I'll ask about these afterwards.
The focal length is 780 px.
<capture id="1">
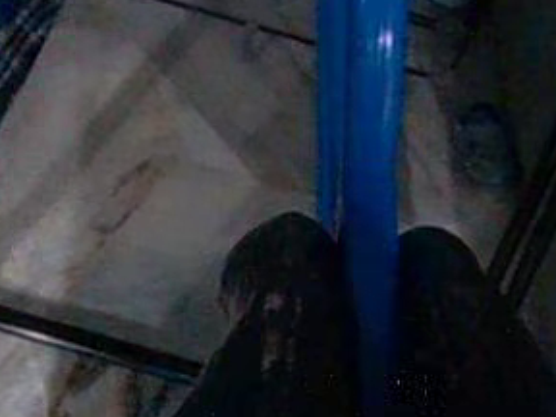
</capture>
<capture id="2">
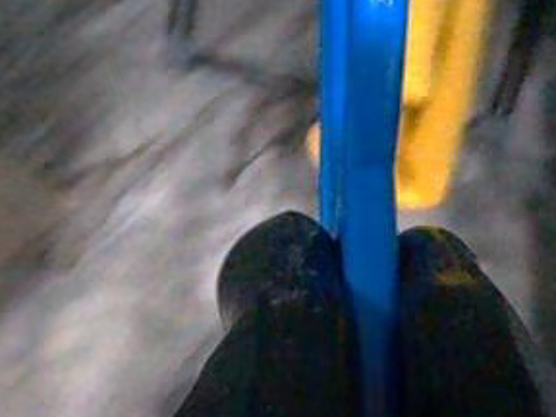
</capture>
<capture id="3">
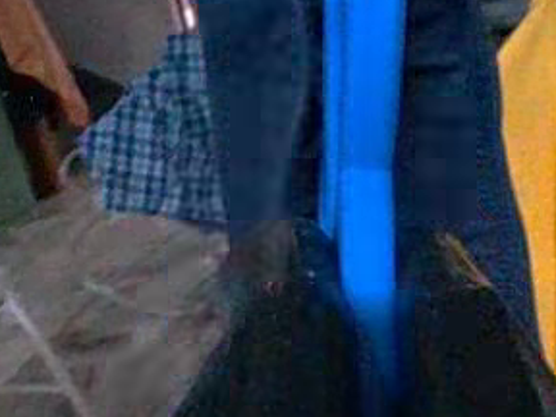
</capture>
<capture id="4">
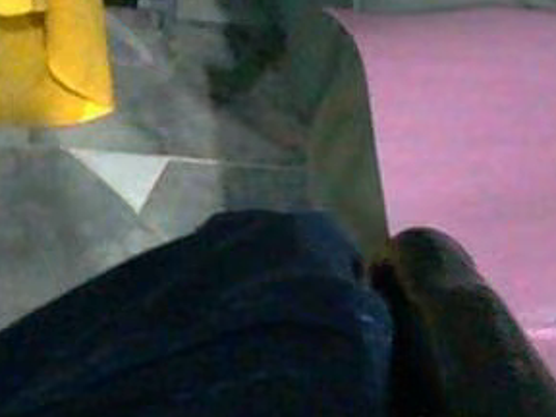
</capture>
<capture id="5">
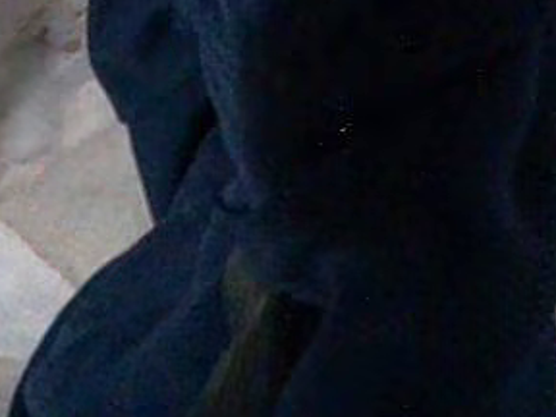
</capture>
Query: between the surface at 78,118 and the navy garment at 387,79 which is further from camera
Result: The surface at 78,118.
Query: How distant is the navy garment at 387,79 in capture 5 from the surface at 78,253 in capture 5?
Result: About 0.801 meters.
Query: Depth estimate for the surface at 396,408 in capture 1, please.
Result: About 0.071 meters.
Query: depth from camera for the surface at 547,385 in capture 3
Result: About 0.068 meters.
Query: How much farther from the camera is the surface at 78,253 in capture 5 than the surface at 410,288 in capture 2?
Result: 0.749 meters.
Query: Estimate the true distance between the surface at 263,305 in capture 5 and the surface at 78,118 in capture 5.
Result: About 0.878 meters.
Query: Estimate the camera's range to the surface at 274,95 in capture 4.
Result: About 1.125 meters.
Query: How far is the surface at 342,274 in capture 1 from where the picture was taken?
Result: About 0.083 meters.
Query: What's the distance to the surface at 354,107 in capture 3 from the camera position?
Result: About 0.084 meters.
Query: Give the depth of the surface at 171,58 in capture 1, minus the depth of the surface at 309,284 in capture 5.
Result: 1.016 meters.
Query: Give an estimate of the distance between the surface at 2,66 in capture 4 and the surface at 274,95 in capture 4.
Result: About 0.460 meters.
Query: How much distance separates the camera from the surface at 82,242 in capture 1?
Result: About 0.877 meters.
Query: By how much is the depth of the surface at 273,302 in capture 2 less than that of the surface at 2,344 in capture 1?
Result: 0.718 meters.
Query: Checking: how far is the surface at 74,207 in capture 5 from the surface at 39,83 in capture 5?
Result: About 0.178 meters.
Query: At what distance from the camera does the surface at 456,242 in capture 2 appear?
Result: About 0.089 meters.
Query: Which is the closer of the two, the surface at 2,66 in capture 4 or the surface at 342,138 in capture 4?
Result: The surface at 342,138 in capture 4.
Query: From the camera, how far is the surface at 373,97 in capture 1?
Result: About 0.078 meters.
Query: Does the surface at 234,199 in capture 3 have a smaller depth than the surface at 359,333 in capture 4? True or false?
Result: False.
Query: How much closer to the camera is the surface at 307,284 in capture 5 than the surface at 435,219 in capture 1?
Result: 0.918 meters.
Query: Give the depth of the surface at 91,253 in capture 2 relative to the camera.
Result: About 1.058 meters.
